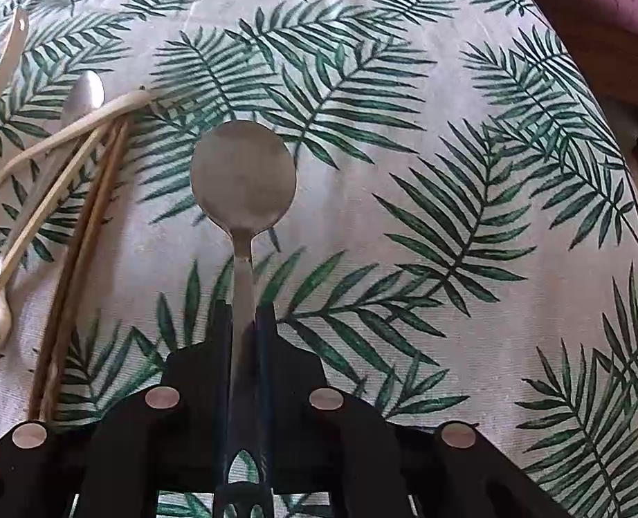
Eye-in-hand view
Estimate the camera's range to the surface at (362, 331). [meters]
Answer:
Looks like 0.168 meters.
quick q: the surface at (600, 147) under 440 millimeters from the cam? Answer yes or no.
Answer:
Yes.
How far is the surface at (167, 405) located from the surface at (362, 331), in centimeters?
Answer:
Looks like 10.3 centimeters.
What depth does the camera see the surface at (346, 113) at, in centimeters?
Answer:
The camera is 22.2 centimeters from the surface at (346, 113).
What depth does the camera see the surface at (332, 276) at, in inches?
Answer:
It's roughly 7.1 inches from the lens.
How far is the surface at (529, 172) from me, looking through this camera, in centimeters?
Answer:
Depth: 20.8 centimeters.
